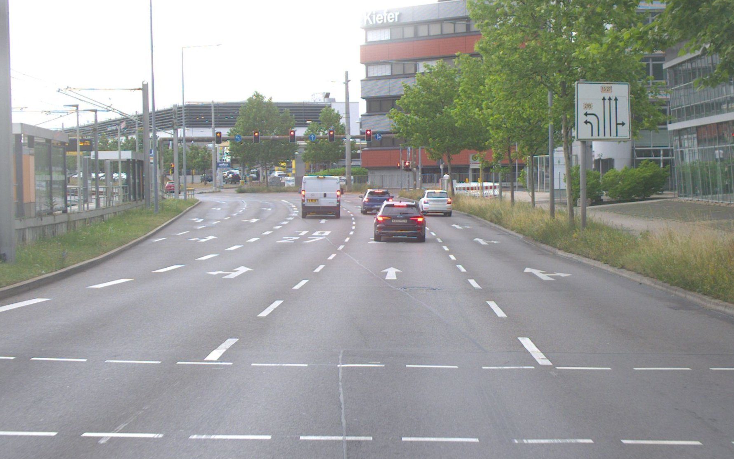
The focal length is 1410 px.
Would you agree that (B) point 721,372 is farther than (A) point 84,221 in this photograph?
No

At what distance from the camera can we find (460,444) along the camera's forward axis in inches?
362

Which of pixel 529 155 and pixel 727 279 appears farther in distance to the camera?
pixel 529 155

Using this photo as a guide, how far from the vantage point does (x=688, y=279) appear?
2417 centimetres

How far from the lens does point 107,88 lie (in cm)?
7805

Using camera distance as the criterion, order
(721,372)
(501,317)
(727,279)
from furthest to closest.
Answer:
1. (727,279)
2. (501,317)
3. (721,372)

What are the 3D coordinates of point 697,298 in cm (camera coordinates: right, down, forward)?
(529, 109, 2268)

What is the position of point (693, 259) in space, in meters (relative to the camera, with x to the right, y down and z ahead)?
(5.73, 0.52, 24.85)

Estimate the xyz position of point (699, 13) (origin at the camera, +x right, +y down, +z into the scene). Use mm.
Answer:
(5068, -3270, 21581)

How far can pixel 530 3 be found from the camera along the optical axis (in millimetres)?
46888

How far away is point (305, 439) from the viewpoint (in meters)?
9.33

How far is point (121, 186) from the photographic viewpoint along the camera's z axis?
64.4 meters

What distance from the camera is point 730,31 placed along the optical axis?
2069 cm

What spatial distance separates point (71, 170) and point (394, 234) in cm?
1107

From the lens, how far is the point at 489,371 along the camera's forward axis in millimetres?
13543

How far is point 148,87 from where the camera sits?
77911 mm

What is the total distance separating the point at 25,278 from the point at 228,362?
11.3m

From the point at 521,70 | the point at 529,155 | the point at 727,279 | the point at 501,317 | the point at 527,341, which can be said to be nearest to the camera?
the point at 527,341

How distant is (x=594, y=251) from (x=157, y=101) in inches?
1800

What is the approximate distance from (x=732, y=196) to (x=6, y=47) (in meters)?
48.9

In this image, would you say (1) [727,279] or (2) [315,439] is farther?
(1) [727,279]

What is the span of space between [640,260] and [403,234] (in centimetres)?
1937

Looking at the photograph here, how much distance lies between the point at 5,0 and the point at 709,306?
51.2ft
